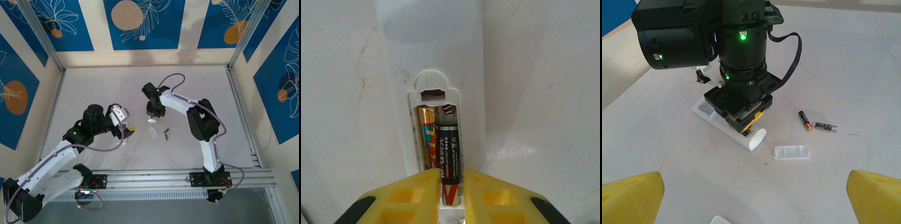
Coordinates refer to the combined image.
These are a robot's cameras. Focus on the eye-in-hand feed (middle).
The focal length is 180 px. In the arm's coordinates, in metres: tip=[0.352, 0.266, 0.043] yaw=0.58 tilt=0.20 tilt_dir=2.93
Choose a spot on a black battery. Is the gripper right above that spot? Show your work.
Black battery: pixel (449, 154)
Spot straight below the gripper: (452, 173)
Gap right in the picture ≈ -0.002 m
Gap up in the picture ≈ 0.011 m
Picture right, in the arm's axes = (cos(yaw), sin(yaw)) = (cos(0.58), sin(0.58)) = (0.836, 0.548)
Picture up, in the arm's axes = (-sin(yaw), cos(yaw)) = (-0.548, 0.836)
Move = gap right · picture right + gap up · picture up = -0.002 · (0.836, 0.548) + 0.011 · (-0.548, 0.836) = (-0.008, 0.008) m
Target = tip + move = (0.352, 0.266) + (-0.008, 0.008) = (0.344, 0.274) m
Distance to move = √((-0.008)² + 0.008²) = 0.011 m
Lined up (within 0.02 m)? 0.011 < 0.02, so yes
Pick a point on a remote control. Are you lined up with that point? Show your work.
Remote control: pixel (437, 56)
Spot straight below the gripper: (452, 173)
Gap right in the picture ≈ -0.007 m
Gap up in the picture ≈ 0.060 m
Picture right, in the arm's axes = (cos(yaw), sin(yaw)) = (cos(0.58), sin(0.58)) = (0.836, 0.548)
Picture up, in the arm's axes = (-sin(yaw), cos(yaw)) = (-0.548, 0.836)
Move = gap right · picture right + gap up · picture up = -0.007 · (0.836, 0.548) + 0.060 · (-0.548, 0.836) = (-0.039, 0.046) m
Target = tip + move = (0.352, 0.266) + (-0.039, 0.046) = (0.313, 0.312) m
Distance to move = √((-0.039)² + 0.046²) = 0.060 m
Lined up (within 0.02 m)? 0.060 ≥ 0.02, so no
